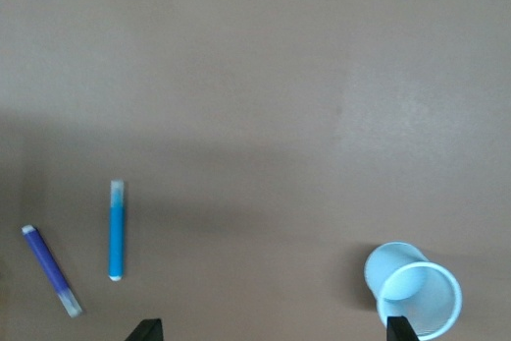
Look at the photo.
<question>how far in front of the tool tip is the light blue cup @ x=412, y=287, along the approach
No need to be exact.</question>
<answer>The forward offset of the light blue cup @ x=412, y=287 from the gripper's fingertips along the gripper's axis is 32 centimetres.</answer>
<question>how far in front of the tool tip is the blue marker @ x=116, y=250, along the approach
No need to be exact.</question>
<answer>The forward offset of the blue marker @ x=116, y=250 from the gripper's fingertips along the gripper's axis is 33 centimetres.</answer>
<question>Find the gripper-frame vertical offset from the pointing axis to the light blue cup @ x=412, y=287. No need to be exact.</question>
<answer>The up/down move of the end effector in its own frame that lines it up with the light blue cup @ x=412, y=287 is 11 centimetres down.</answer>
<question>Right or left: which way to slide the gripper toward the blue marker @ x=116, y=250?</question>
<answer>To bring the tool in line with the blue marker @ x=116, y=250, nudge it left.</answer>
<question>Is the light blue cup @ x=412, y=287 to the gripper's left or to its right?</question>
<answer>To grasp the light blue cup @ x=412, y=287, the jaws have to slide right.</answer>
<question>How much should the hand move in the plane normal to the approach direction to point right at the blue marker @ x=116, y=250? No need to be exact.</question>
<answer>The in-plane displacement from the gripper axis to the blue marker @ x=116, y=250 amounts to 23 centimetres left and 6 centimetres down.</answer>
